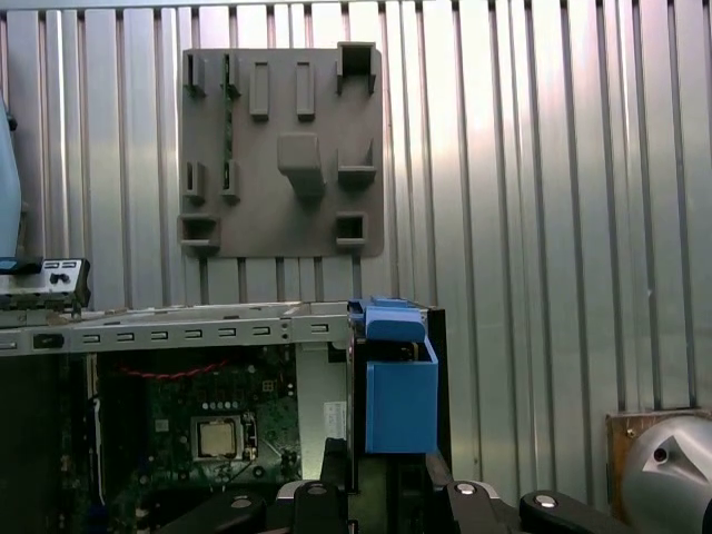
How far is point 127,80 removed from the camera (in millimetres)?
453

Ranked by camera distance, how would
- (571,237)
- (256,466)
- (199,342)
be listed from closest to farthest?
(199,342) < (256,466) < (571,237)

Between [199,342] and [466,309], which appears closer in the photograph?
[199,342]

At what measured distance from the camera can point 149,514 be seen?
422mm

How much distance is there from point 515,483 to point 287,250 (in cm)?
34.0

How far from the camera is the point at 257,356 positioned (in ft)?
1.431

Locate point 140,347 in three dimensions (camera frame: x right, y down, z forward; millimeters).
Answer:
(-139, 49, 282)

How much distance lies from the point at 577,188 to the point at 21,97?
1.931 ft

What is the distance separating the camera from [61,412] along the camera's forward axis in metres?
0.429

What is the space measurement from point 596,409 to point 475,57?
15.64 inches

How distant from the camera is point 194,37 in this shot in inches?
18.04

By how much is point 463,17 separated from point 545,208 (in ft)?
0.735

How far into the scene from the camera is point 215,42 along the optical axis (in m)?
0.458

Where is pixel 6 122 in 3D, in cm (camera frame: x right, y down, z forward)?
(-33.3, -14.1, 41.3)

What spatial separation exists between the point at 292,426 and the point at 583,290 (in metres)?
0.335

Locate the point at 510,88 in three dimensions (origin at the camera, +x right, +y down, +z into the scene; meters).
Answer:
(0.165, -0.197, 0.469)

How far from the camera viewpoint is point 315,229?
1.483 feet

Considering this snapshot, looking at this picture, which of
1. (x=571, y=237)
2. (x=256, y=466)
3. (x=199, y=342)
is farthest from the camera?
(x=571, y=237)

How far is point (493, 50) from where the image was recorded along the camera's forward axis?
469 mm

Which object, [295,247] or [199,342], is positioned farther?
[295,247]

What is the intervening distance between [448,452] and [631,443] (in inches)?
11.08

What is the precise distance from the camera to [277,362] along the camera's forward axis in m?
0.437
